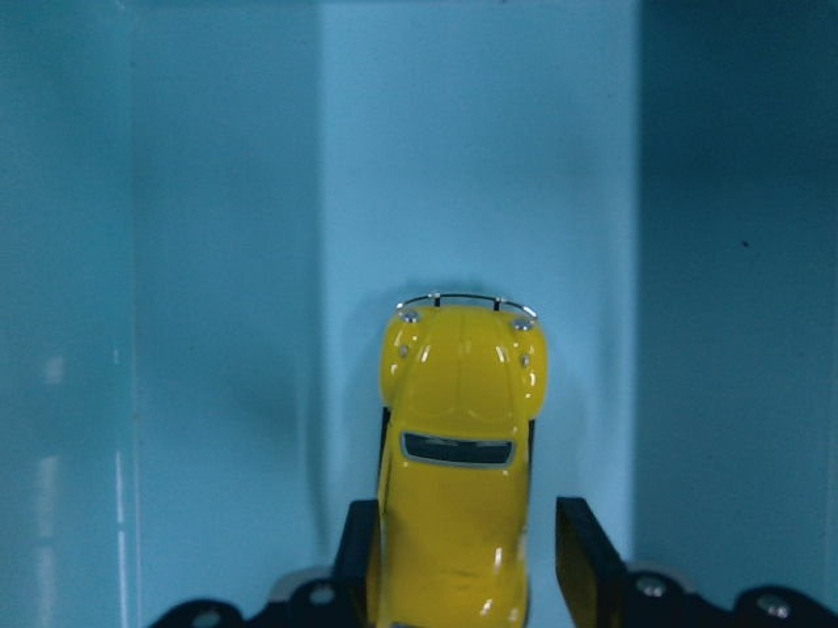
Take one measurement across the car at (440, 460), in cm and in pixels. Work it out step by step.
Real span ≈ 3.8 cm
Endpoints: (381, 459), (530, 462)
Span in pixels = √((530 − 381)² + (462 − 459)²) = 149 px
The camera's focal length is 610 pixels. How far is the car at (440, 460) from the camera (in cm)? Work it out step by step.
Depth = focal length × real span / span in pixels = 610 × 3.8 / 149 = 15.6 cm
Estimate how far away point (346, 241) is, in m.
0.189
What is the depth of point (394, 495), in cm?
15.3
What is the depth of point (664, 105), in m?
0.180
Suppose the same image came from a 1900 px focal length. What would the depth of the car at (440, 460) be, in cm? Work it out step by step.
Depth = focal length × real span / span in pixels = 1900 × 3.8 / 149 = 48.5 cm
